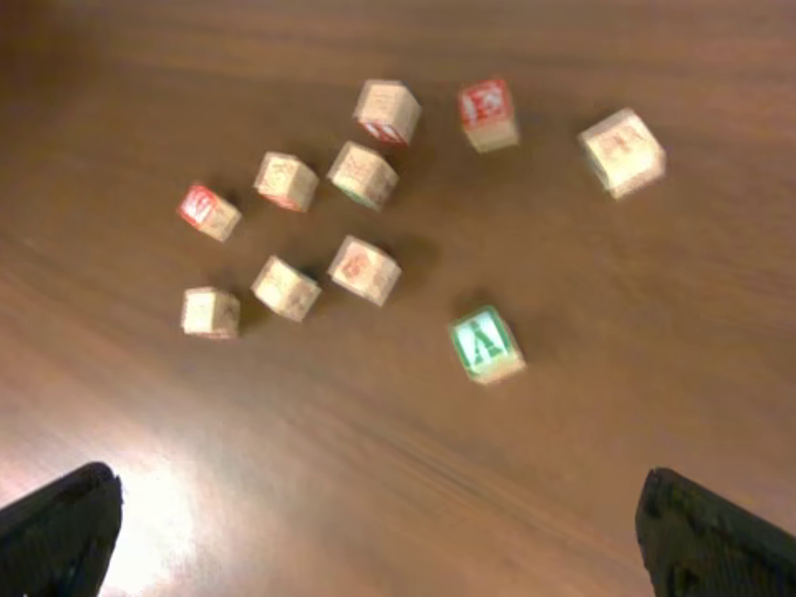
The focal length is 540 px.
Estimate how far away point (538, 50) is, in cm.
38.2
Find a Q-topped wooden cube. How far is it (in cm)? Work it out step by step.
Location: (626, 151)
Endpoints: (607, 117), (642, 185)
Size in pixels = √((642 - 607)² + (185 - 117)²) = 76 px
True size ≈ 4.6 cm
Depth = focal length · true size / size in pixels = 540 · 4.6 / 76 = 32.7 cm
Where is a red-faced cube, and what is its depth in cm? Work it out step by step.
Location: (213, 216)
Endpoints: (185, 198), (231, 228)
Size in pixels = √((231 - 185)² + (228 - 198)²) = 55 px
True size ≈ 4.4 cm
Depth = focal length · true size / size in pixels = 540 · 4.4 / 55 = 43.2 cm
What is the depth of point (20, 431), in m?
0.513
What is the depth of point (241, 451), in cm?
40.2
